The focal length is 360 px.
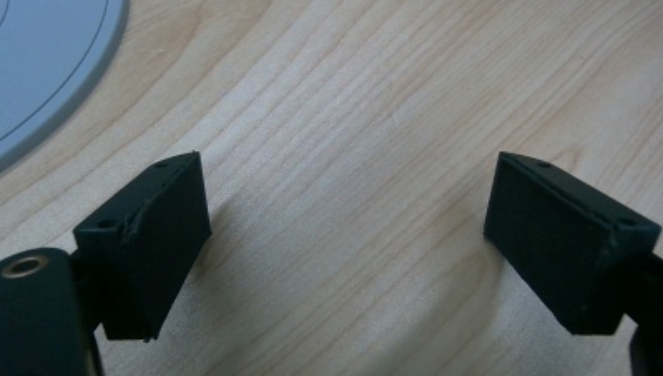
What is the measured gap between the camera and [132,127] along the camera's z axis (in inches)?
4.42

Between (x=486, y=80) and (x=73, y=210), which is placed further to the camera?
(x=486, y=80)

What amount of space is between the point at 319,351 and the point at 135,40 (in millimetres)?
121

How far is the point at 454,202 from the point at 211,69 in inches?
3.55

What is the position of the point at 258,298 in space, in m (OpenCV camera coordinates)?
(-0.019, 0.028, 0.093)

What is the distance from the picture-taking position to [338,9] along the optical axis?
135 millimetres

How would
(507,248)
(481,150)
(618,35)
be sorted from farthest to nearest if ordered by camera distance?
1. (618,35)
2. (481,150)
3. (507,248)

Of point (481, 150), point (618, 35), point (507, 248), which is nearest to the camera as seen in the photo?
point (507, 248)

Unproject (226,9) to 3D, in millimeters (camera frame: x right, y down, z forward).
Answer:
(-39, -67, 134)

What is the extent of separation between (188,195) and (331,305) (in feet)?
0.145

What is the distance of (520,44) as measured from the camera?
0.130m

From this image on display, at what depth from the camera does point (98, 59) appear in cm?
11.9

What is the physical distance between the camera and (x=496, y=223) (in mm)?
92

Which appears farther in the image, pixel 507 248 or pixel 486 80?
pixel 486 80

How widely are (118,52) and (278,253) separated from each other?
9.3 cm

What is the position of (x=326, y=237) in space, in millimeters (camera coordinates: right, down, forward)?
(-1, 13, 99)

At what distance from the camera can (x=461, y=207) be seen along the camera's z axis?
10.4 cm

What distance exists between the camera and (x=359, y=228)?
0.101 m

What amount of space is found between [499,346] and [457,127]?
64mm

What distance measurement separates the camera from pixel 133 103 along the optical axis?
0.116 meters

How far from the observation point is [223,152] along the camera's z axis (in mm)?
109

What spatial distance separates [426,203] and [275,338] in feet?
0.179

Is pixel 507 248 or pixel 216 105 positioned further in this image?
pixel 216 105
